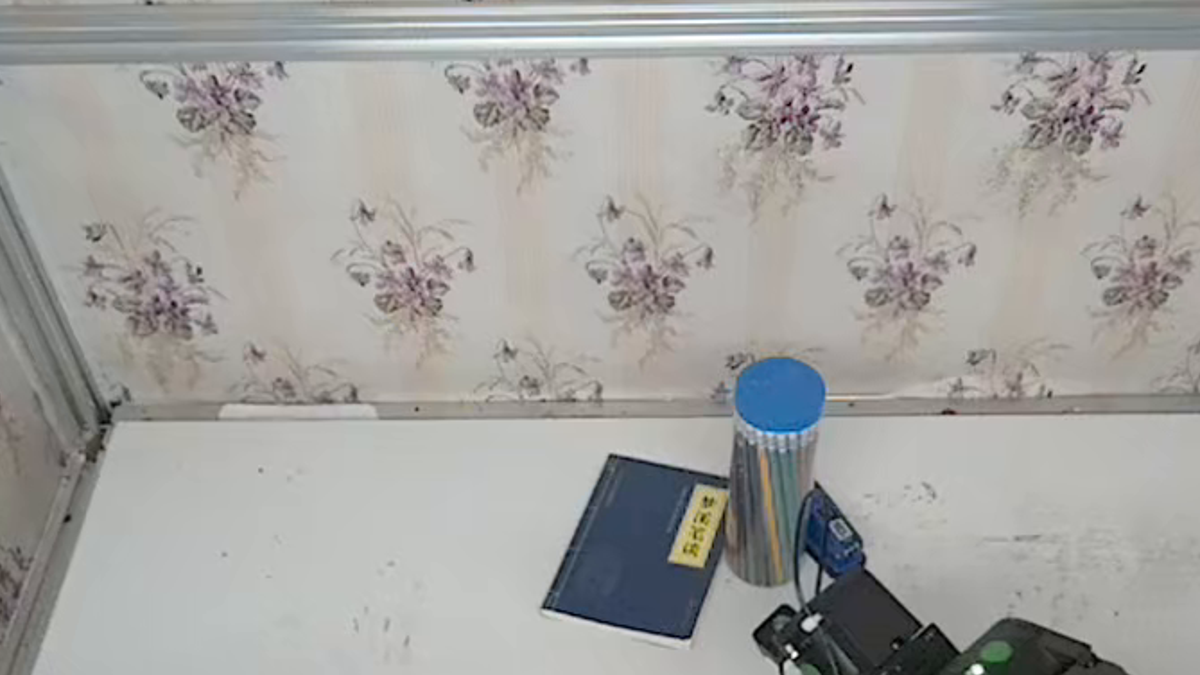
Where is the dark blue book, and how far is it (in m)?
(641, 561), 1.107 m
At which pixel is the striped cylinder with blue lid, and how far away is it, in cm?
(779, 401), 97.3 cm
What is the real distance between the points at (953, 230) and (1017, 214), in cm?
5.6
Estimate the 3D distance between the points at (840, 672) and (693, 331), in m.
0.59
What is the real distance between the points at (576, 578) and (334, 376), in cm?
33.9
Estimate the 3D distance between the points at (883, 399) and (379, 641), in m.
0.54
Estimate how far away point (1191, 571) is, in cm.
112.3
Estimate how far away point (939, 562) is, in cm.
112.6
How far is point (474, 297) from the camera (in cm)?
118.0
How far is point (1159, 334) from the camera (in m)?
1.24
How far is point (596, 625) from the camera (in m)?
1.07
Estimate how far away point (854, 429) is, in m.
1.25
